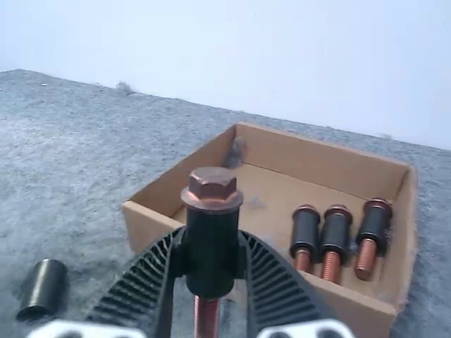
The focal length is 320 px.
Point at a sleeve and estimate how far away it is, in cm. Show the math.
Location: (42, 289)
Opposite edges: (37, 319), (52, 259)
Apparent size = sqrt((52 - 37)^2 + (319 - 259)^2) = 62 px
Real size: about 3.4 cm
Distance from the camera = focal length * real size / apparent size = 320 * 3.4 / 62 = 17.5 cm
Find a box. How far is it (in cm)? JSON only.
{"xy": [317, 165], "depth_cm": 27.4}
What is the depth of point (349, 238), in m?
0.223
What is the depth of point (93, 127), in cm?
37.7
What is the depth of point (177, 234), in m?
0.117
